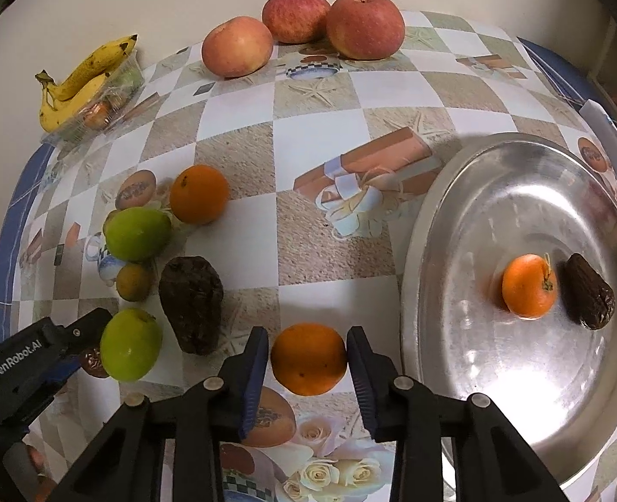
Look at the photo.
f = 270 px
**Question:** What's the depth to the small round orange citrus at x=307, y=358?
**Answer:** 107 mm

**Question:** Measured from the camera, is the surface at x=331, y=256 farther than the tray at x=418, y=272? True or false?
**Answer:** true

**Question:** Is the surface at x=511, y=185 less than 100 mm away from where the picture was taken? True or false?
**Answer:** false

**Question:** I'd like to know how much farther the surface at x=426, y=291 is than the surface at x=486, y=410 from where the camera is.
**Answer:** 57 mm

